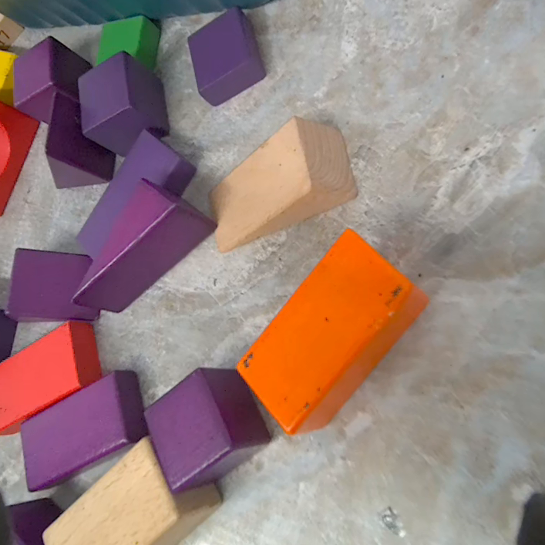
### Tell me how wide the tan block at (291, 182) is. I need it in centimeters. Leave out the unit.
3

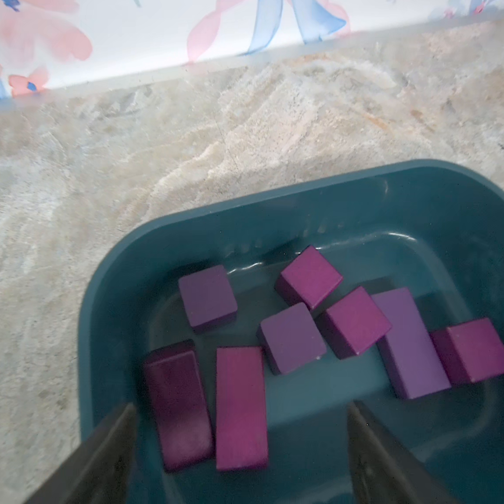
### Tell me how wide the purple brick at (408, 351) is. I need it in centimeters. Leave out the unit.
3

